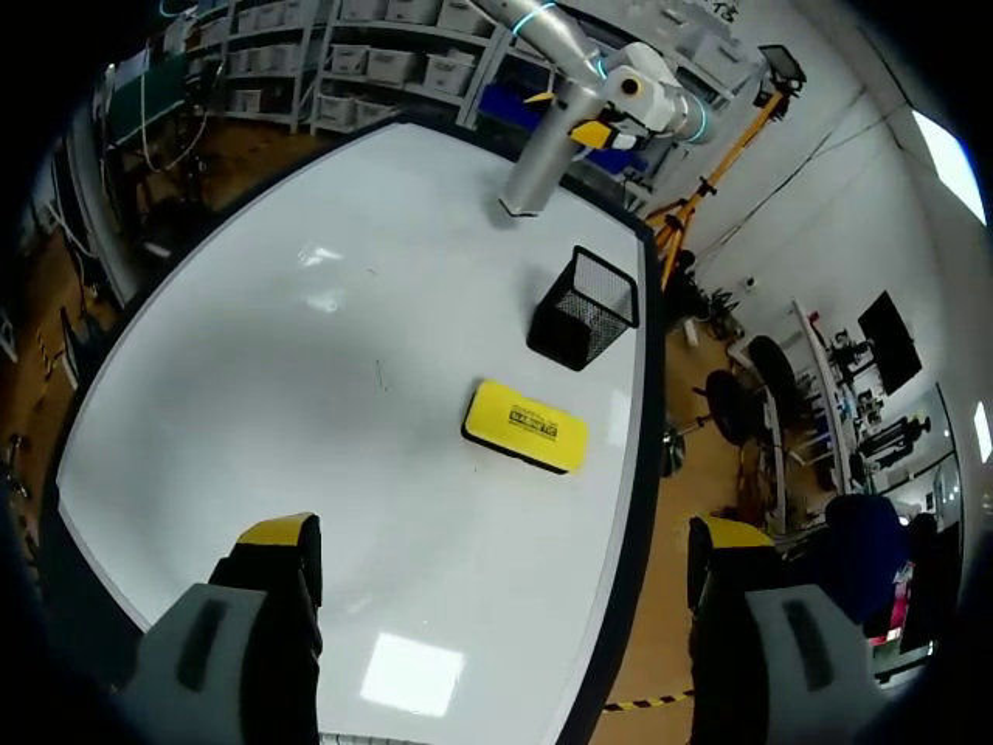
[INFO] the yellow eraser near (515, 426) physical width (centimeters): 5.3
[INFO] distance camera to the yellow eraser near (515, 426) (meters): 0.272
